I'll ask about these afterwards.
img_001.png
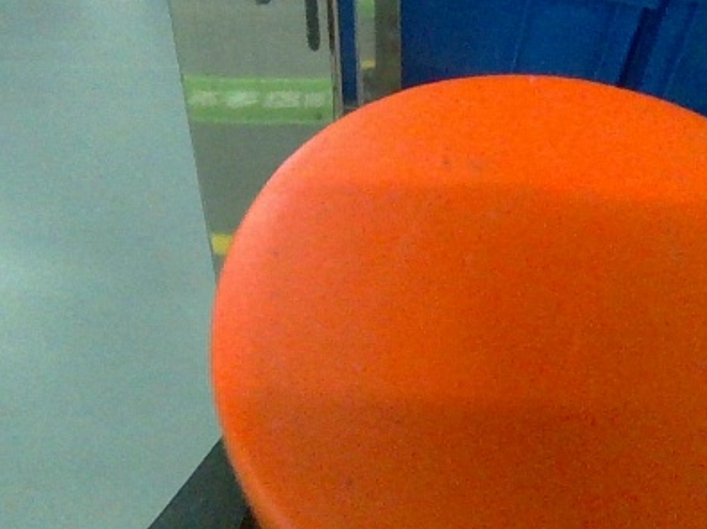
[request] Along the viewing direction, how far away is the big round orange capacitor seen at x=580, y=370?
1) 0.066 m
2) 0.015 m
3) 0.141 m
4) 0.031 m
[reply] 1
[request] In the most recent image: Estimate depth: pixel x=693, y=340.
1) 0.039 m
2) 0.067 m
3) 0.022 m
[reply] 2
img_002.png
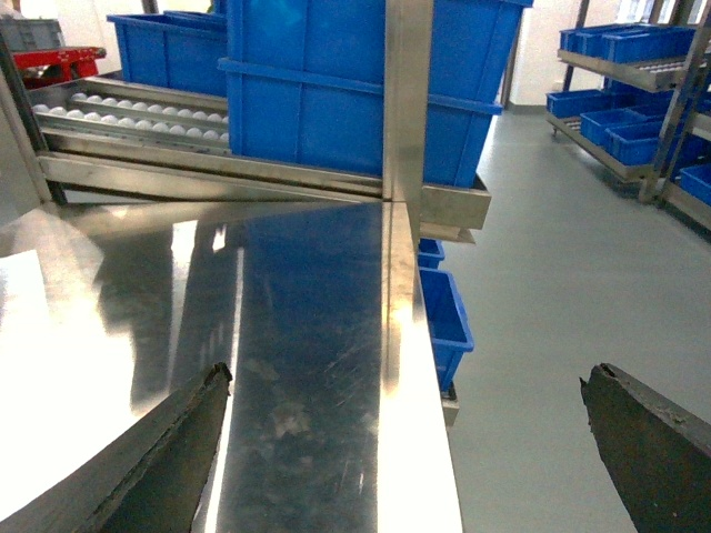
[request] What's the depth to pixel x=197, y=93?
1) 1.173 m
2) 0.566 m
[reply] 1
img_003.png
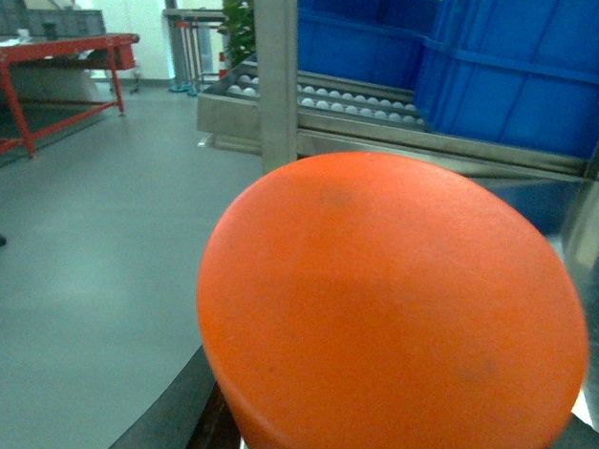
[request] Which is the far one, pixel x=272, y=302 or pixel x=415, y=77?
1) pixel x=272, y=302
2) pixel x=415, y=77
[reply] 2
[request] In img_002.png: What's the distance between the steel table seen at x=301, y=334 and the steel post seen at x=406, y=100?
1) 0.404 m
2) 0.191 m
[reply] 1
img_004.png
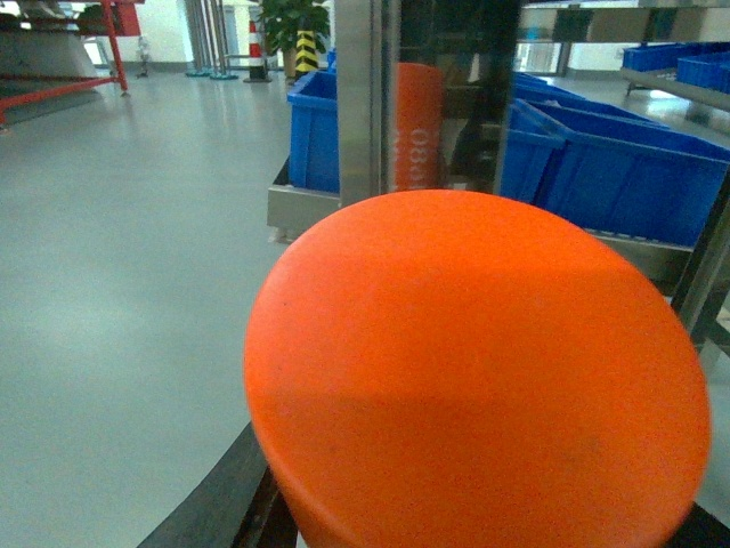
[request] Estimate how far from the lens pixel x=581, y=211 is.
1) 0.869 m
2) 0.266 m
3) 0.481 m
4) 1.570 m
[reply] 1
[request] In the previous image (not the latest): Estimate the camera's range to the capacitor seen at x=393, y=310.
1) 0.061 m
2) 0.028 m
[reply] 1
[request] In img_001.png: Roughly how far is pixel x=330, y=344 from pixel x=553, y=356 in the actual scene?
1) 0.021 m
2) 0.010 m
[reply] 1
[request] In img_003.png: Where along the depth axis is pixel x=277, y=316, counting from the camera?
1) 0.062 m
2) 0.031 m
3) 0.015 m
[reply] 1
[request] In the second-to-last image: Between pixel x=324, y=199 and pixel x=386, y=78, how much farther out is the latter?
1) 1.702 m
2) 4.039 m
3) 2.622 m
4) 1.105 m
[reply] 4
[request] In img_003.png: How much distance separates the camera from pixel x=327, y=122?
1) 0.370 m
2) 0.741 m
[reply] 2
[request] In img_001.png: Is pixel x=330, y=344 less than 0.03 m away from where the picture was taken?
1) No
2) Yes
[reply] 1
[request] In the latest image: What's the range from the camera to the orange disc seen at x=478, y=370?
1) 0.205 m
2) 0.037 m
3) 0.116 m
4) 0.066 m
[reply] 4
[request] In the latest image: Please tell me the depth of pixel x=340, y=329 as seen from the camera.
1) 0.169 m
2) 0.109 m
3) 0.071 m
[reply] 3
